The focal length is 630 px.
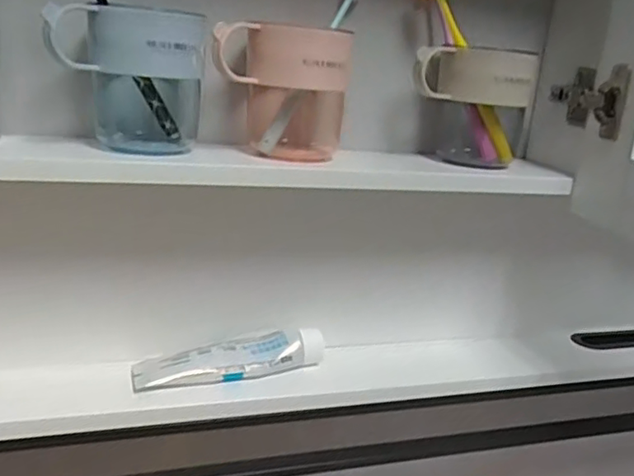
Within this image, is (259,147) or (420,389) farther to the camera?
(420,389)

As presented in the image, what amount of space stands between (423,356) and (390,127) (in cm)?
28.2

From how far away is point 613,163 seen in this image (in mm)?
518

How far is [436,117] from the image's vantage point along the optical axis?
577mm

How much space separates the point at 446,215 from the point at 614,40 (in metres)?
0.235

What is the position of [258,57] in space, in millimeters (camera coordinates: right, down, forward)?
(-44, -137, 481)

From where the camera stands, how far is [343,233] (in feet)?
2.494

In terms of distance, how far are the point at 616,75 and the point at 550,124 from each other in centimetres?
9.8

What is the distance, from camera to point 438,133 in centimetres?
57.9

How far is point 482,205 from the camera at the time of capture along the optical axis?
0.636 meters

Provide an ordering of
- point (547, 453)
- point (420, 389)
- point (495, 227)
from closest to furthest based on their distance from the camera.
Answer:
point (420, 389) < point (495, 227) < point (547, 453)

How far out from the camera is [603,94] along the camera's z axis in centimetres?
52.4

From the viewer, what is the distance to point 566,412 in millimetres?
812

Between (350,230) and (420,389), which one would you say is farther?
(350,230)

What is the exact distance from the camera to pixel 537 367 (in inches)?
25.60

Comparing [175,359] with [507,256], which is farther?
[507,256]

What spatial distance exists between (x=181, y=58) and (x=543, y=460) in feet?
2.762

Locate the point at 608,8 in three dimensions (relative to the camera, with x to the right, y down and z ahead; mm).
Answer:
(248, -195, 529)

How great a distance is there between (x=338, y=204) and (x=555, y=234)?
25.4 cm

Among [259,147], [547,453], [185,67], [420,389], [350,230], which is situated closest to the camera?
[185,67]

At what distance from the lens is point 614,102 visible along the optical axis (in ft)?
1.686

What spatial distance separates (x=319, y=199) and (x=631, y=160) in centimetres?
35.5

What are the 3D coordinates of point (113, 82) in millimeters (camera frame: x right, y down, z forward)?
(-149, -114, 467)
